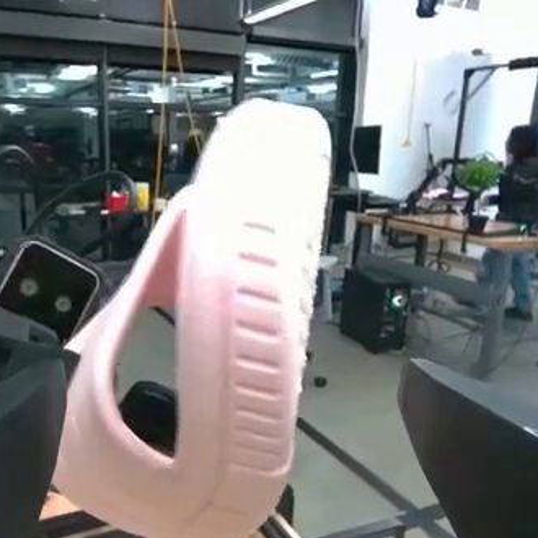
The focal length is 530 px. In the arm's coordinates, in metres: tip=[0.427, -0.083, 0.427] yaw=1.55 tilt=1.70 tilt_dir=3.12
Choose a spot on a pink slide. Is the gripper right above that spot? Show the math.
Pink slide: pixel (224, 269)
Going straight down, the gripper lands at: (248, 378)
Error right in the picture: about -0.006 m
Error up in the picture: about 0.001 m
Picture right, in the arm's axes = (cos(yaw), sin(yaw)) = (cos(1.55), sin(1.55)) = (0.021, 1.000)
Picture up, in the arm's axes = (-sin(yaw), cos(yaw)) = (-1.000, 0.021)
Move = error right * picture right + error up * picture up = -0.006 * (0.021, 1.000) + 0.001 * (-1.000, 0.021) = (-0.001, -0.006) m
New position = tip + move = (0.427, -0.083) + (-0.001, -0.006) = (0.426, -0.089) m
Distance to move = sqrt((-0.001)^2 + (-0.006)^2) = 0.006 m
Lined up (within 0.02 m)? 0.006 < 0.02, so yes
